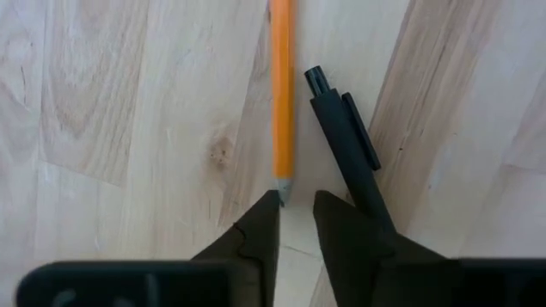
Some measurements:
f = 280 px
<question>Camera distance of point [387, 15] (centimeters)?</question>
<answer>Roughly 9.6 centimeters.</answer>
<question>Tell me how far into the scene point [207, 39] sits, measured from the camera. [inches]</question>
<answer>I'd estimate 4.2 inches.</answer>
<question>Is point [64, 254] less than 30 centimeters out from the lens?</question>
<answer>yes</answer>
